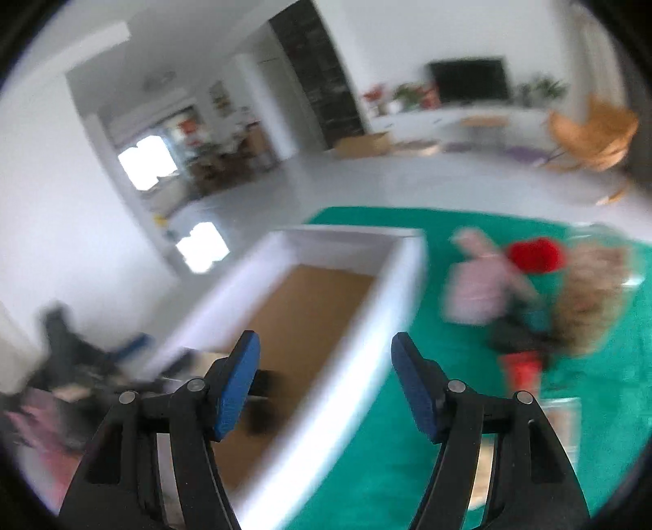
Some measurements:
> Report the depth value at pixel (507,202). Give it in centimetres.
127.6
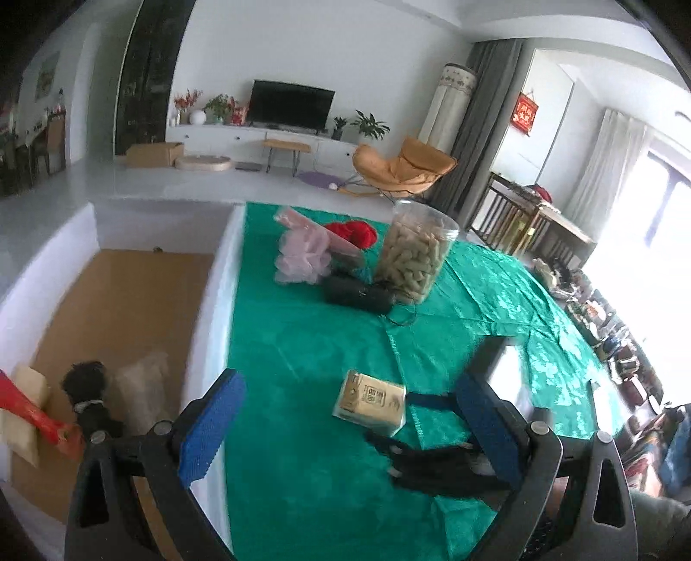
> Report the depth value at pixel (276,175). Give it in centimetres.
224.4
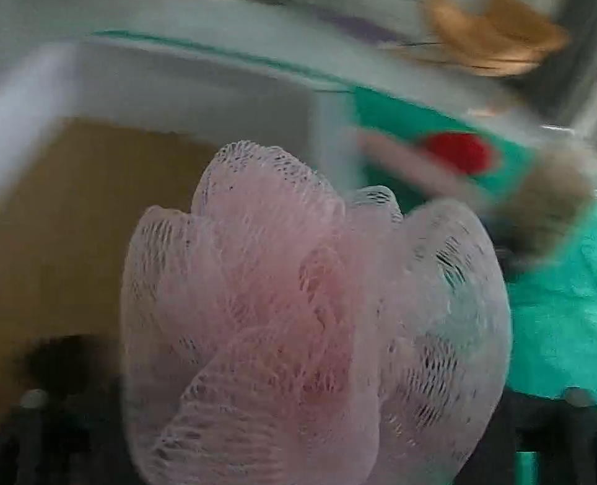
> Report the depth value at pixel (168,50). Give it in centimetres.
32.7
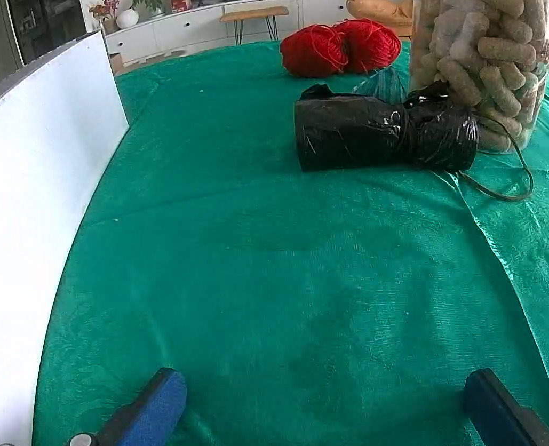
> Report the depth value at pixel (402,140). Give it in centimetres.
17.1
